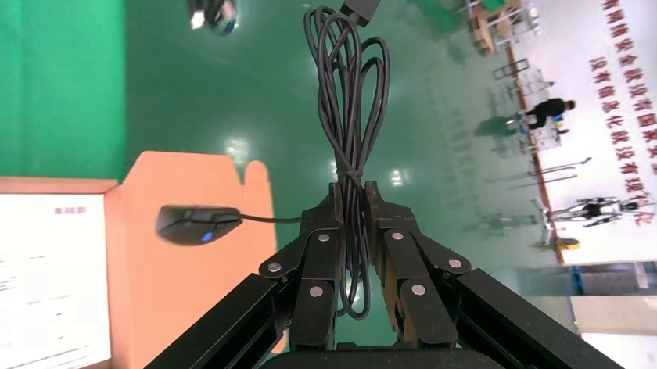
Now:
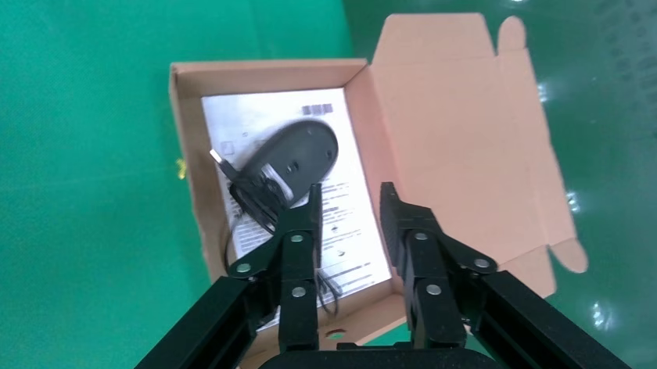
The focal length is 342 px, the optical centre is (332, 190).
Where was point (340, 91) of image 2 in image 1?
[101, 196]
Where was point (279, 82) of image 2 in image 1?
[28, 188]
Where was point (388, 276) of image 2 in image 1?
[108, 356]
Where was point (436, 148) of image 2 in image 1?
[168, 253]
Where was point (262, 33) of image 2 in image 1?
[28, 142]
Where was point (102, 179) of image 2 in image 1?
out of view
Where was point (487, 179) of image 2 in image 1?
[212, 278]
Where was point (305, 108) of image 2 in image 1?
[57, 209]
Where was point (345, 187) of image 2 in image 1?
[82, 277]
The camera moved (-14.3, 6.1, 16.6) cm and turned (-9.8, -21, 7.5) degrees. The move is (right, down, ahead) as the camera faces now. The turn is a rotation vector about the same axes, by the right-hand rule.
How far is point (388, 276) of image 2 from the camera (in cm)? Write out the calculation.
In image 1: (108, 356)
Lens distortion: small
With the camera's turn undone = (108, 356) rotated by (9.8, 21, -7.5) degrees = (281, 287)
Parallax in x = 281 - 388 = -107 px
Pixels from centre = 281 - 332 = -51 px
Depth = (focal length × move right - pixels from centre × move ahead) / parallax = (342 × (-14.3) - (-51) × 16.6) / (-107) = (-4890.6 - (-846.6)) / (-107) = -4044 / (-107) = 37.8 cm
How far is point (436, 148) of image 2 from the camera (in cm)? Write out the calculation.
In image 1: (168, 253)
Lens distortion: small
With the camera's turn undone = (168, 253) rotated by (9.8, 21, -7.5) degrees = (311, 201)
Parallax in x = 311 - 436 = -125 px
Pixels from centre = 311 - 332 = -21 px
Depth = (focal length × move right - pixels from centre × move ahead) / parallax = (342 × (-14.3) - (-21) × 16.6) / (-125) = (-4890.6 - (-348.6)) / (-125) = -4542 / (-125) = 36.3 cm
